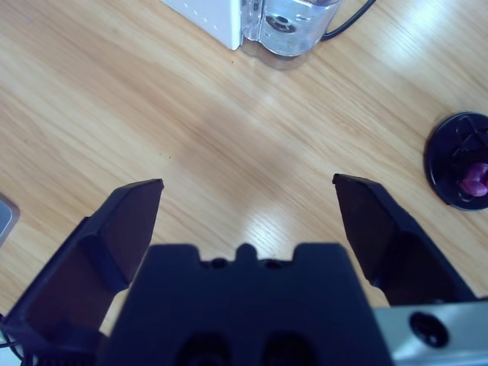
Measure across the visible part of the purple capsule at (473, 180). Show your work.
Real size ~ 3.2 cm
Edge pixels: (473, 163), (473, 196)
Apparent size = 196 - 163 = 33 px
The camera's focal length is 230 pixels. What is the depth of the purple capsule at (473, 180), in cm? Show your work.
Depth = focal length * real size / apparent size = 230 * 3.2 / 33 = 22.3 cm
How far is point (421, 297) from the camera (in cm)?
7.0
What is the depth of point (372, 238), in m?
0.09
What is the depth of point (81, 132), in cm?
23.6
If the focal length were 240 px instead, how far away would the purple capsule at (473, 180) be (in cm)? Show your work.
Depth = focal length * real size / apparent size = 240 * 3.2 / 33 = 23.3 cm
